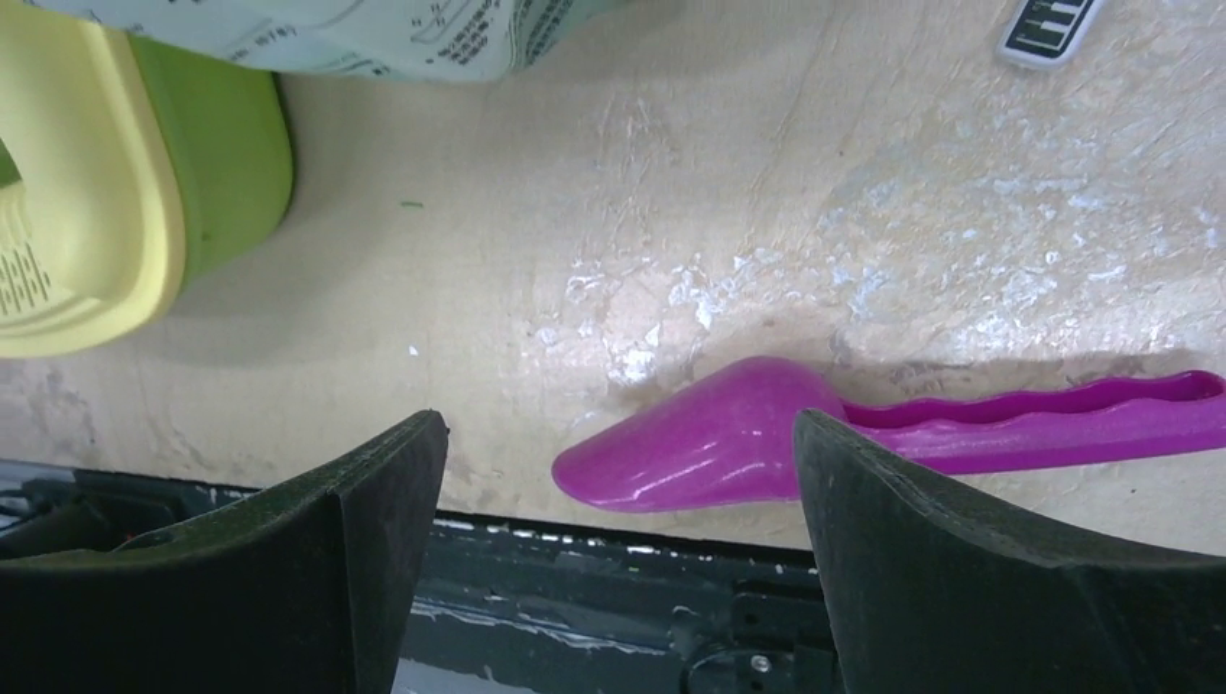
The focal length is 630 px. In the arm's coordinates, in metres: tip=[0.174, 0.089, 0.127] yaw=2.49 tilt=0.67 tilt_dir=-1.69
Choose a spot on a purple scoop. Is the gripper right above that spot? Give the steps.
Purple scoop: pixel (696, 454)
Going straight down, the gripper lands at: (732, 301)
Offset right in the image ≈ 0.001 m
Offset up in the image ≈ -0.042 m
Image right, in the arm's axes = (cos(yaw), sin(yaw)) = (cos(2.49), sin(2.49)) = (-0.795, 0.606)
Image up, in the arm's axes = (-sin(yaw), cos(yaw)) = (-0.606, -0.795)
Move = offset right · image right + offset up · image up = 0.001 · (-0.795, 0.606) + (-0.042) · (-0.606, -0.795) = (0.025, 0.034) m
Target = tip + move = (0.174, 0.089) + (0.025, 0.034) = (0.199, 0.123) m
Length of the move = √(0.025² + 0.034²) = 0.042 m
Lined up (within 0.02 m)? 0.042 ≥ 0.02, so no
